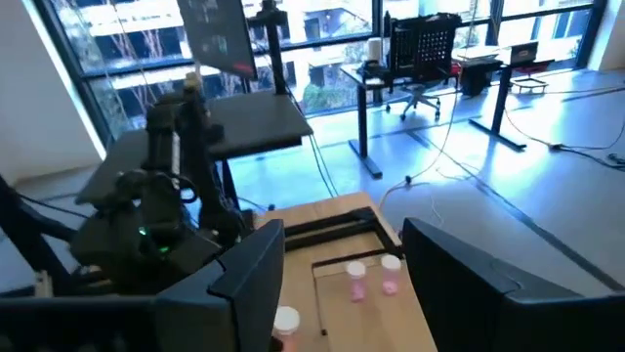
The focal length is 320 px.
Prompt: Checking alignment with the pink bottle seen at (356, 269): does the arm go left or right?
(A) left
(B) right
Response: (B)

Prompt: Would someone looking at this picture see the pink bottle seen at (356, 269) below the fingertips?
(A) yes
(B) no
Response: (A)

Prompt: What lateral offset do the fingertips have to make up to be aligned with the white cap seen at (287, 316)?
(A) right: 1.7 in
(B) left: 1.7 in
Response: (B)

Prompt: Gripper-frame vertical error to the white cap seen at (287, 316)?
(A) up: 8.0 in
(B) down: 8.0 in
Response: (B)

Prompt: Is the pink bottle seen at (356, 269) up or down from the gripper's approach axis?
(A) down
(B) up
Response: (A)

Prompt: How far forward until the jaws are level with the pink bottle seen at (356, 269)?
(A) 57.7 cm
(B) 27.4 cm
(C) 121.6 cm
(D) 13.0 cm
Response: (B)

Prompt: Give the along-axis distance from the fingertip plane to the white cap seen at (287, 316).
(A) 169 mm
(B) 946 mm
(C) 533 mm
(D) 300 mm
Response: (A)

